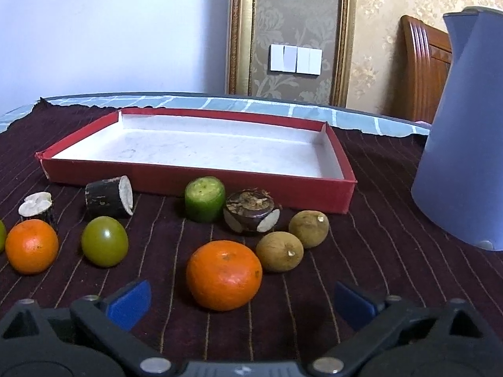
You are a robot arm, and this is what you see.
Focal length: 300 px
Would moving the blue kettle leftward in the camera view bring it horizontally closer to the green cut fruit at (204, 196)?
A. no B. yes
B.
If they were matching objects, which would take up fewer pixels in this wrist-camera shot, the green cut fruit at (204, 196) or the orange at (224, 271)?
A. the green cut fruit B. the orange
A.
If a scanner swept across the photo starting from its left edge, which would it reach first, the blue kettle or the orange at (224, 271)?
A. the blue kettle B. the orange
B.
If depth keying removed only the more distant of the orange at (224, 271) and the green cut fruit at (204, 196), would the green cut fruit at (204, 196) disappear from the picture?
A. no B. yes
B.
